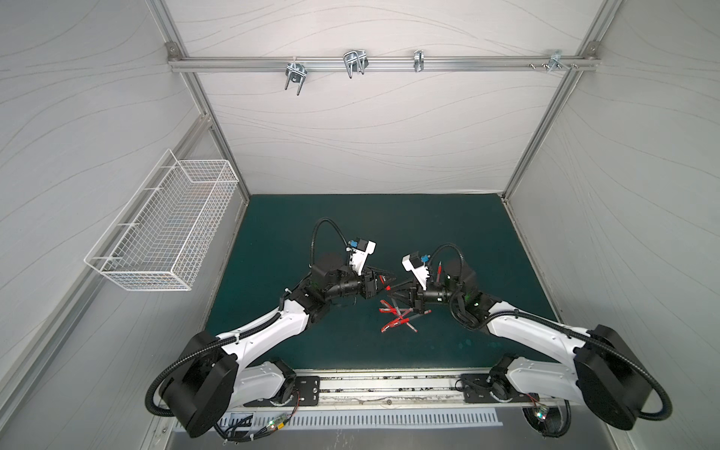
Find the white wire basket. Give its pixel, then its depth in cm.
(159, 241), 69.0 cm
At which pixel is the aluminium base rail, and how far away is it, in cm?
(347, 391), 76.3 cm
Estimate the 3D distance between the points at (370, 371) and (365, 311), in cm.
17.9
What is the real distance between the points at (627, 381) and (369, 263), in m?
0.503
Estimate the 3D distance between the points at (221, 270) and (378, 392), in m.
0.713
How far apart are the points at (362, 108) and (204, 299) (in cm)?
85.3
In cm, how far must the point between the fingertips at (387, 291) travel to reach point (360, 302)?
8.4
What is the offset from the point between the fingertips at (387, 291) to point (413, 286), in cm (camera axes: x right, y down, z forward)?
6.4, -2.7, -4.8
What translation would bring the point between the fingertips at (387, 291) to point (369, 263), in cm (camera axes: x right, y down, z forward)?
-4.9, -8.6, -5.5
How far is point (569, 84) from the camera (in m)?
0.879
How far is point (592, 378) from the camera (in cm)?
42.5
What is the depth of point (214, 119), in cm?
96.4
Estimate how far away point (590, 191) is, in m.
0.821
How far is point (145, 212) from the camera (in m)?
0.658
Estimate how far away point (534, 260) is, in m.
1.088
